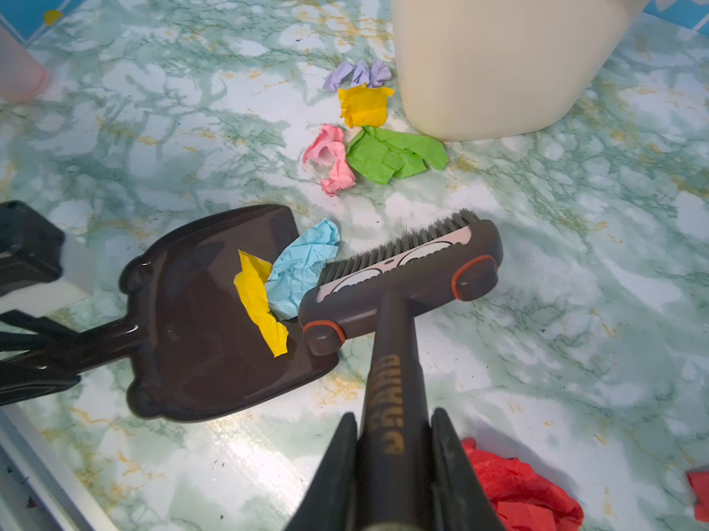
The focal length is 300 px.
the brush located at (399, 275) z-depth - 16.7 cm
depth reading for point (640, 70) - 29.1 cm
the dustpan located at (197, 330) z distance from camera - 27.1 cm
